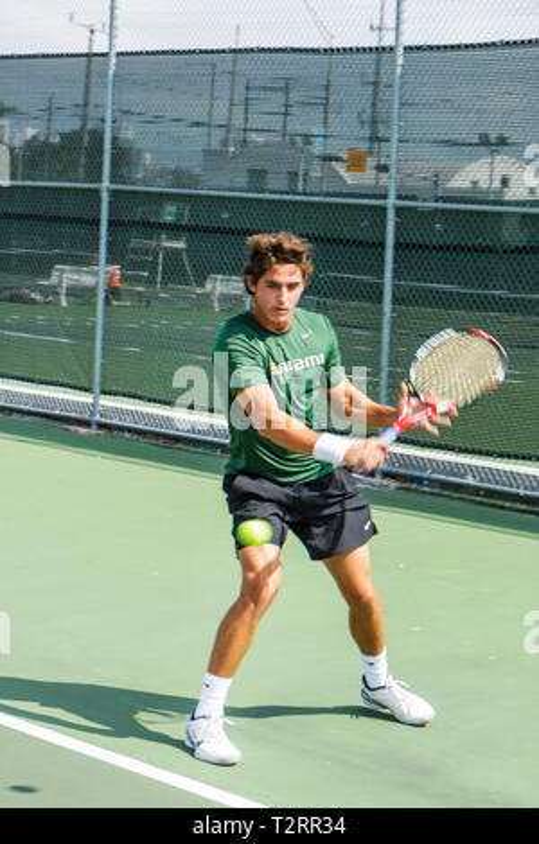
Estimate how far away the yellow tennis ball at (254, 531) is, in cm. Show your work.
Opposite edges: (235, 533), (272, 533)
Actual size ≈ 13.3 cm
Size in the image = 272 − 235 = 37 px
Focal length ≈ 2720 px
Distance = focal length × actual size ÷ size in the image = 2720 × 13.3 ÷ 37 = 977.7 cm
